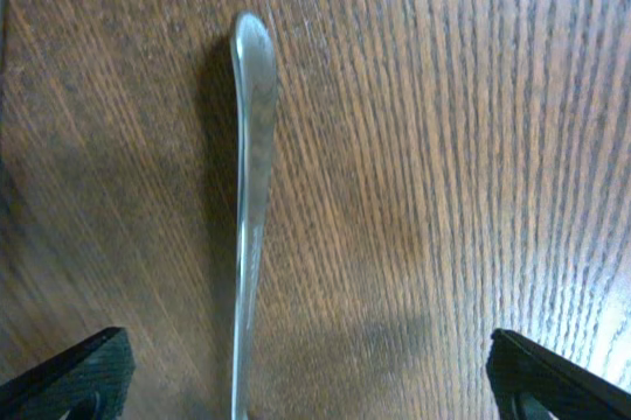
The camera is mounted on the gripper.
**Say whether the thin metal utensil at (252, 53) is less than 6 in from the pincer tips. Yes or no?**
Yes

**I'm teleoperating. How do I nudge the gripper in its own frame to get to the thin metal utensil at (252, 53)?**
Left by 0.4 in, up by 2.7 in, forward by 0.6 in

